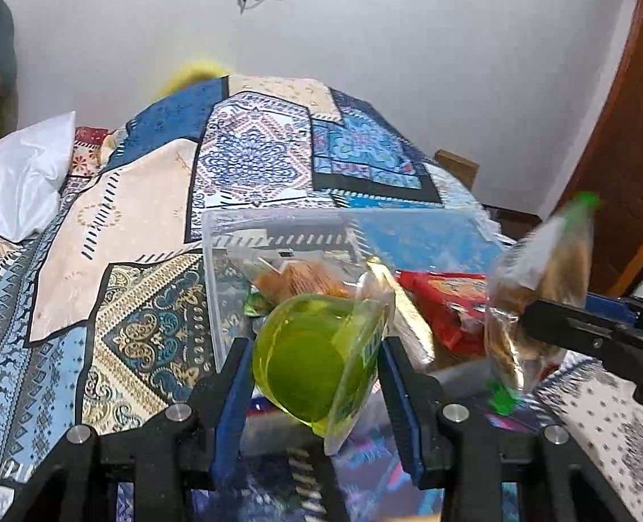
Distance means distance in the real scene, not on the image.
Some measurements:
Between the spot at pixel (278, 504) and the spot at pixel (25, 246), the distance is 25.3 in.
Measured from the camera, the spot at pixel (393, 172) is 22.1 in away.
The Euclidean distance from the spot at pixel (408, 493) to the spot at pixel (386, 515) measures 0.8 in.
The spot at pixel (191, 63) is at a depth of 44.3 in.
Seen from the camera, of the spot at pixel (25, 246) and the spot at pixel (408, 493) the further one is the spot at pixel (25, 246).
